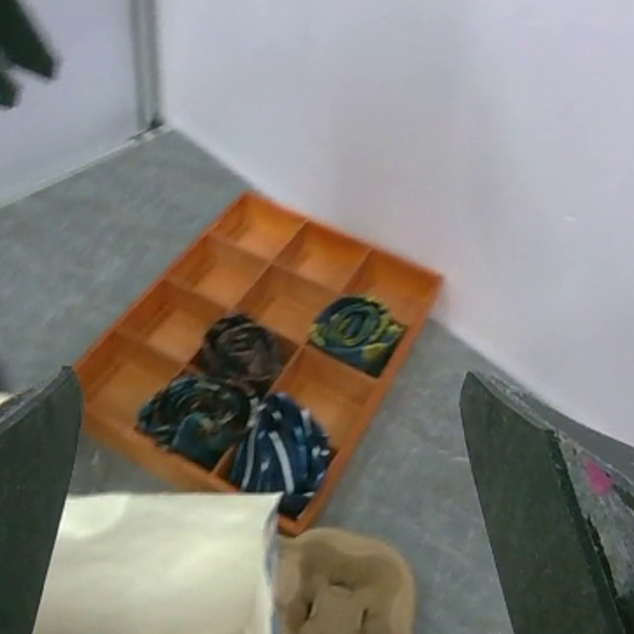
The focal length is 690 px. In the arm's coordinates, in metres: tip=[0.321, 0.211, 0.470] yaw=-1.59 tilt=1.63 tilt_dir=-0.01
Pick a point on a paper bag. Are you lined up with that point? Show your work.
Paper bag: pixel (160, 584)
Going straight down, the gripper lands: below the image
Gap right in the image ≈ -0.039 m
Gap up in the image ≈ 0.069 m
Image right, in the arm's axes = (cos(yaw), sin(yaw)) = (cos(-1.59), sin(-1.59)) = (-0.019, -1.000)
Image up, in the arm's axes = (-sin(yaw), cos(yaw)) = (1.000, -0.019)
Move = gap right × image right + gap up × image up = -0.039 × (-0.019, -1.000) + 0.069 × (1.000, -0.019) = (0.070, 0.038) m
Target = tip + move = (0.321, 0.211) + (0.070, 0.038) = (0.391, 0.249) m
Distance to move = √(0.070² + 0.038²) = 0.080 m
Lined up (within 0.02 m)? 0.080 ≥ 0.02, so no
